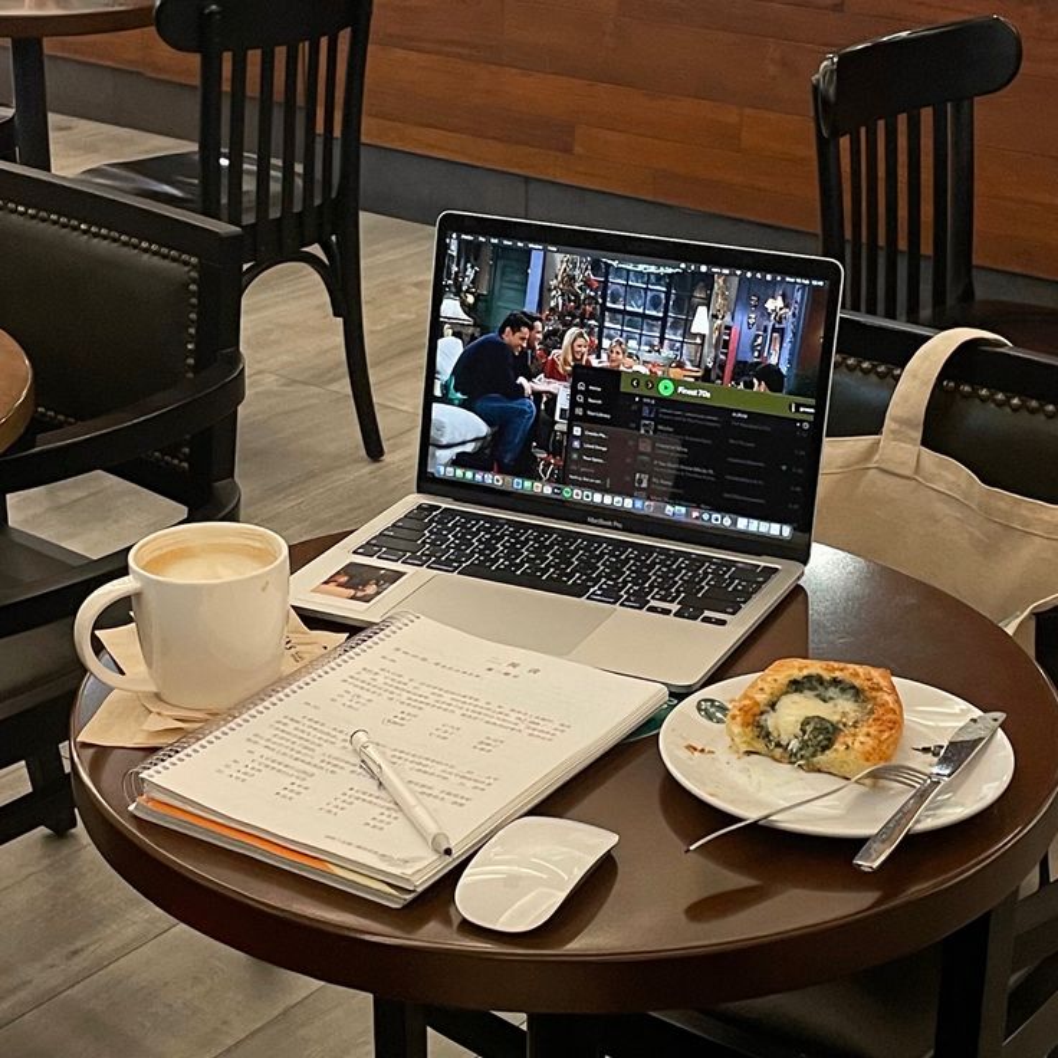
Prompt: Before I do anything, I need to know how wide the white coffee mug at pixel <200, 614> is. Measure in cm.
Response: About 13.6 cm.

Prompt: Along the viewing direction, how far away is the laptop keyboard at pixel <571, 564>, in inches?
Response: That's 73.2 in.

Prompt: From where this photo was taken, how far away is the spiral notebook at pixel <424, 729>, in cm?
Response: It's roughly 160.7 cm from the lens.

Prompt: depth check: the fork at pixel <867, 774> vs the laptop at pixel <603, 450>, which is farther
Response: That would be the laptop.

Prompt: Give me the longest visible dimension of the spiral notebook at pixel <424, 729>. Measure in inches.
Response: 12.3 in end to end.

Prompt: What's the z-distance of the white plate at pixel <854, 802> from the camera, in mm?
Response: It's about 1548 mm away.

